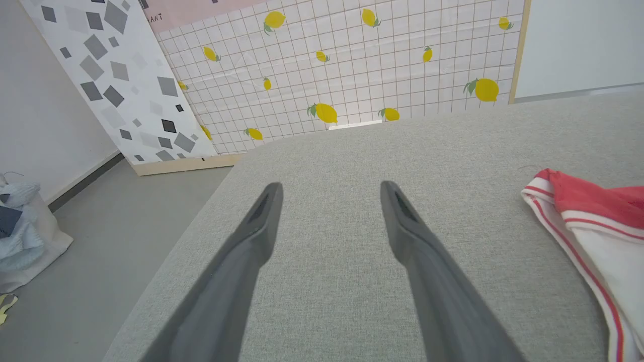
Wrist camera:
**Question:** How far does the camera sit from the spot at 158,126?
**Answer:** about 117.9 centimeters

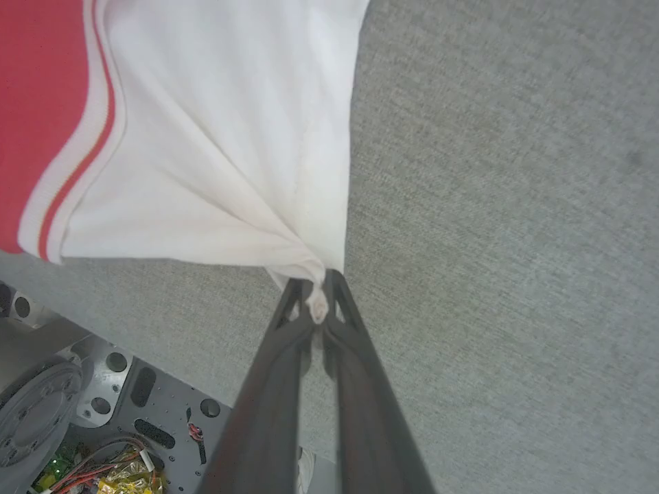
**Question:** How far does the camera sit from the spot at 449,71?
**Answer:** about 11.5 centimeters

